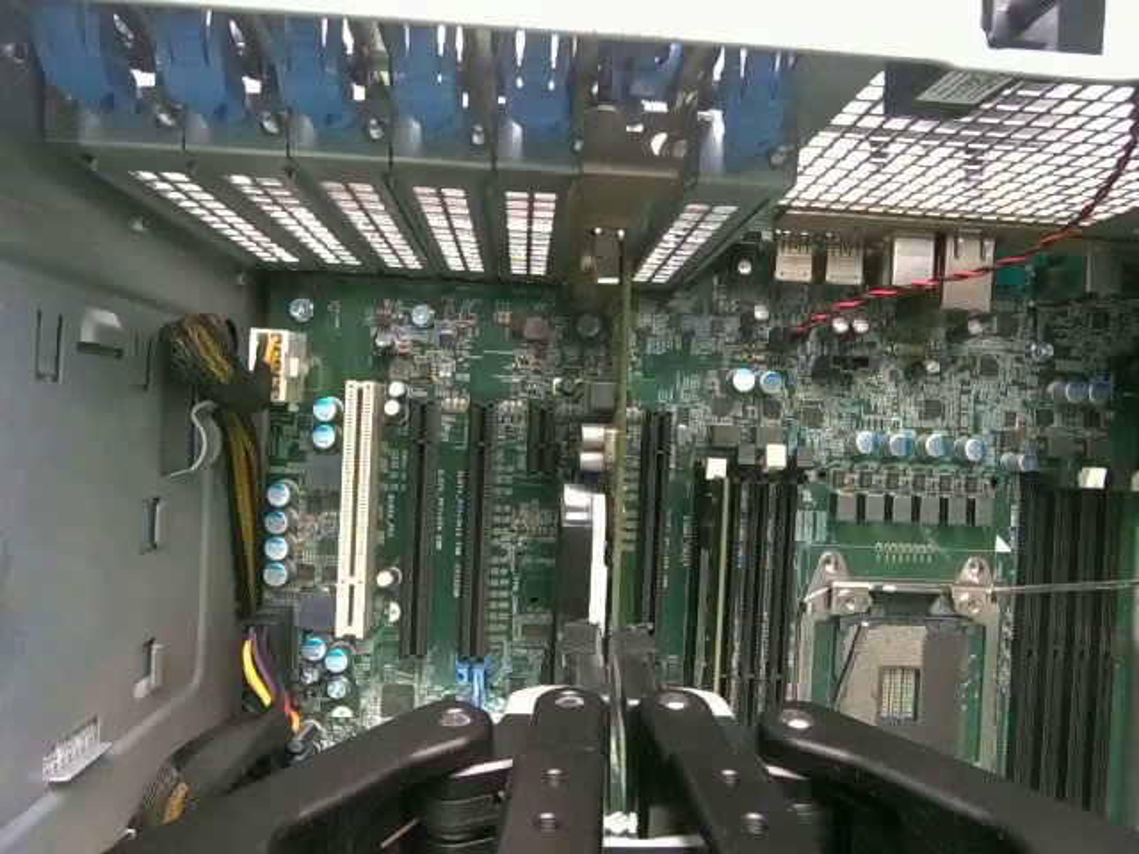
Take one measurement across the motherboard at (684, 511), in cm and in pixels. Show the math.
Physical size: about 31.4 cm
Opposite edges: (271, 476), (1119, 548)
Apparent size = sqrt((1119 - 271)^2 + (548 - 476)^2) = 851 px
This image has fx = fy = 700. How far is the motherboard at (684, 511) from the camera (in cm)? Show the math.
Distance = focal length * physical size / apparent size = 700 * 31.4 / 851 = 25.8 cm
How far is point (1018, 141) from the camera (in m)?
0.158
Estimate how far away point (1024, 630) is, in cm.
26.1
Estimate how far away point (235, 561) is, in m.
0.234
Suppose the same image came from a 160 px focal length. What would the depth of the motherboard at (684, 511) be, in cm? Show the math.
Distance = focal length * physical size / apparent size = 160 * 31.4 / 851 = 5.9 cm
